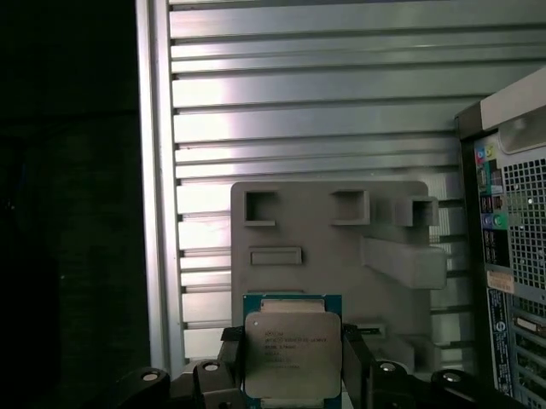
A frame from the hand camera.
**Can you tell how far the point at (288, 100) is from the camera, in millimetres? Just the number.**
380

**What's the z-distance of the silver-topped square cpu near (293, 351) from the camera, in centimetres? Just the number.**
14.8

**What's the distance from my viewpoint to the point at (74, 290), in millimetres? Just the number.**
1189

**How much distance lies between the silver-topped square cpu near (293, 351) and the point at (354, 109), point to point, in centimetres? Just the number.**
30.3

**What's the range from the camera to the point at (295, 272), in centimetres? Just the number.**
36.9

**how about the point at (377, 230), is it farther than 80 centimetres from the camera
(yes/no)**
no

